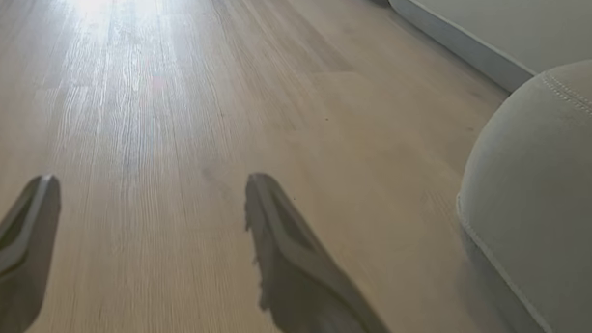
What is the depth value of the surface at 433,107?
about 124.0 cm

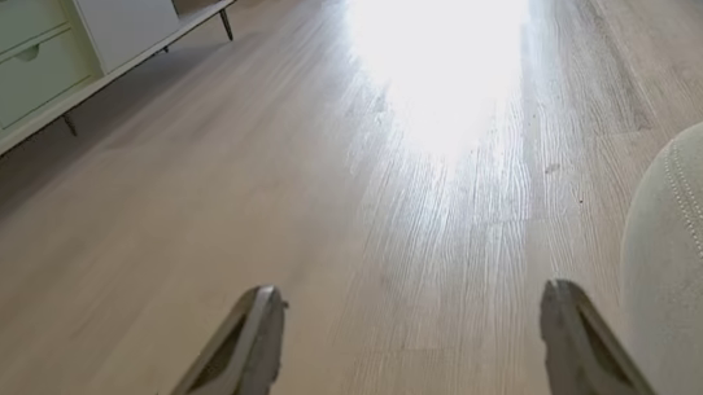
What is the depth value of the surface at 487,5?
about 220.1 cm

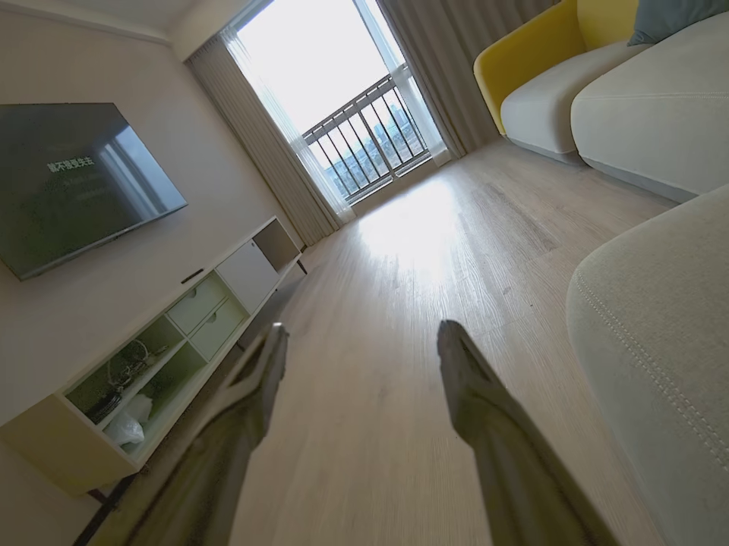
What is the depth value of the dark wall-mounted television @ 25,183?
about 145.6 cm

